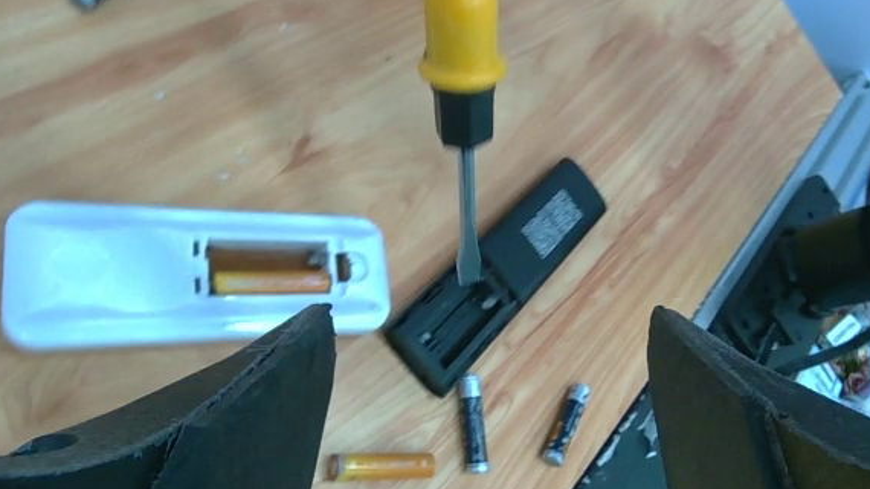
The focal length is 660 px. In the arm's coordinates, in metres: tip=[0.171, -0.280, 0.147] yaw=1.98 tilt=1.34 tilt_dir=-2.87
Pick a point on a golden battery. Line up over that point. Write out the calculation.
Golden battery: pixel (351, 466)
Spot straight below the gripper: (301, 407)
Gap right in the image ≈ 0.020 m
Gap up in the image ≈ -0.022 m
Image right, in the arm's axes = (cos(yaw), sin(yaw)) = (cos(1.98), sin(1.98)) = (-0.398, 0.917)
Image up, in the arm's axes = (-sin(yaw), cos(yaw)) = (-0.917, -0.398)
Move = gap right * image right + gap up * image up = 0.020 * (-0.398, 0.917) + (-0.022) * (-0.917, -0.398) = (0.012, 0.027) m
Target = tip + move = (0.171, -0.280) + (0.012, 0.027) = (0.183, -0.253) m
Length of the move = sqrt(0.012^2 + 0.027^2) = 0.030 m
Lined up before the move (within 0.02 m)? 0.030 >= 0.02, so no
